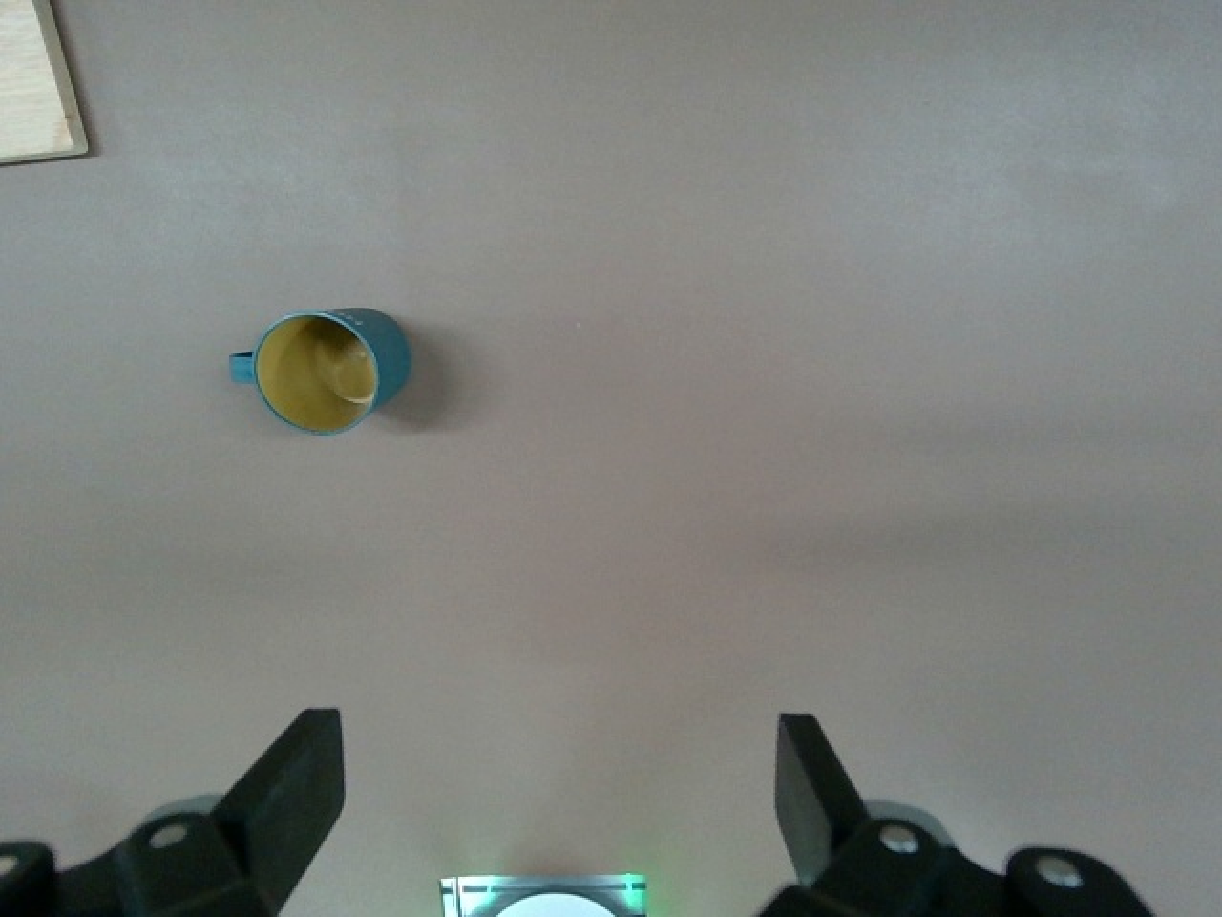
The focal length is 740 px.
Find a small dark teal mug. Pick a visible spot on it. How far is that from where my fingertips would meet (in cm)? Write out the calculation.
Where the fingertips would meet: at (567, 730), depth: about 16.4 cm
Small dark teal mug: at (325, 367), depth: about 57.4 cm
Forward = object depth - fingertip depth = 57.4 - 16.4 = 41.0 cm
Right of the fingertips: about -21.5 cm
Down from the fingertips: about -13.3 cm
Total distance = sqrt(forward^2 + right^2 + down^2) = sqrt(41.0^2 + (-21.5)^2 + (-13.3)^2) = 48.2 cm
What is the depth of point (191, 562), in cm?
62.0
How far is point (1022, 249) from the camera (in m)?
0.558
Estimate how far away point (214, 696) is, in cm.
65.4
